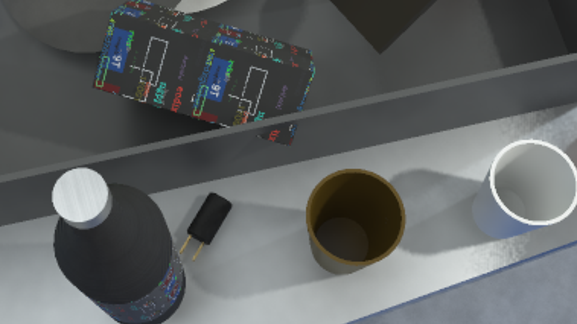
Q1. Find which of pixel (x=188, y=76) and the bottle seen at (x=116, y=248) lies farther from the camera.
A1. Pixel (x=188, y=76).

Q2. Please determine how far apart pixel (x=177, y=155) and pixel (x=360, y=228) are. I need it in cm.
A2. Roughly 18.2 cm.

Q3. Quick one: depth of the plug seen at (x=207, y=221)? I need it in cm.
A3. Roughly 75.3 cm.

Q4. what is distance of the box seen at (x=203, y=67) to the camera
I need it in cm.
A4. Roughly 67.2 cm.

Q5. Give an estimate of the distance between the box seen at (x=203, y=67) and the plug seen at (x=207, y=221). I need it in cm.
A5. Roughly 14.8 cm.

